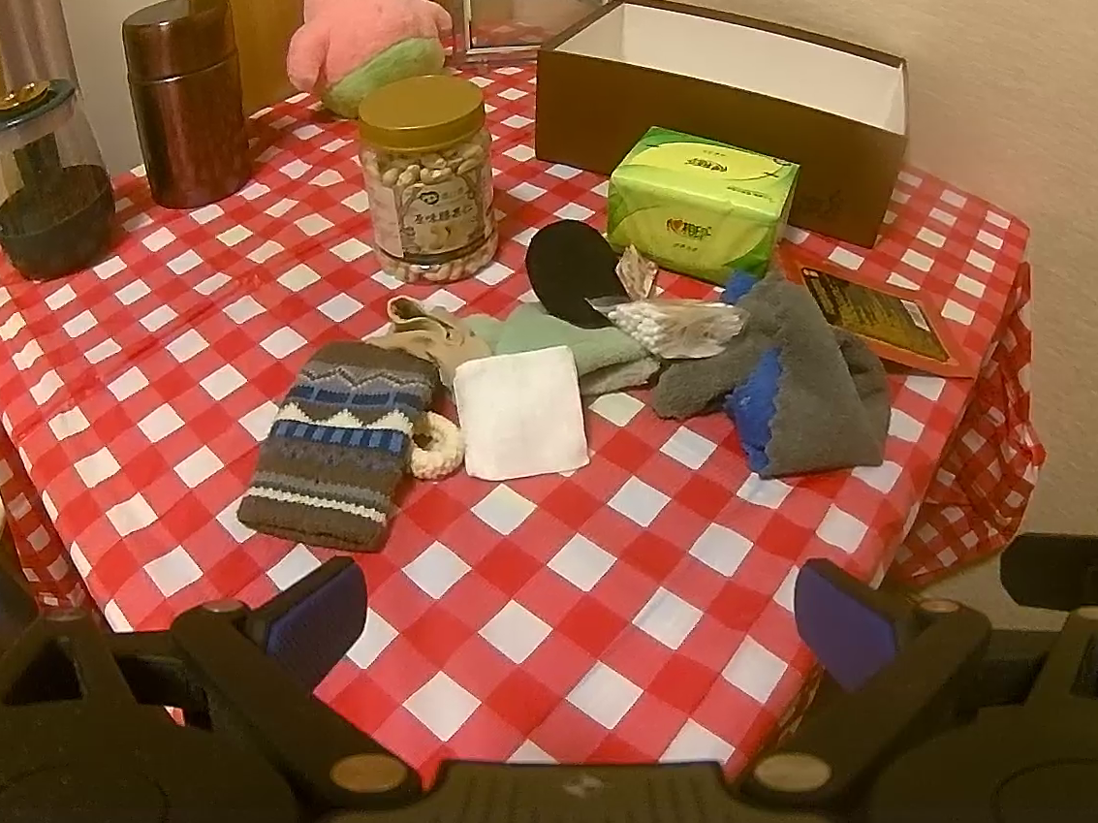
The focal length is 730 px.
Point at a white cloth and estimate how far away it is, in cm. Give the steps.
Position in the image: (521, 413)
Endpoints: (511, 354), (529, 475)
Apparent size = sqrt((529 - 511)**2 + (475 - 354)**2) = 122 px
Actual size ~ 7.3 cm
Depth = focal length * actual size / apparent size = 730 * 7.3 / 122 = 43.7 cm
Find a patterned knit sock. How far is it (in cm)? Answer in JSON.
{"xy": [333, 457], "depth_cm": 39.6}
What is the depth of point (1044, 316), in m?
0.742
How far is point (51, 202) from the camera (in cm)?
49.9
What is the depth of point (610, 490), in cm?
42.1
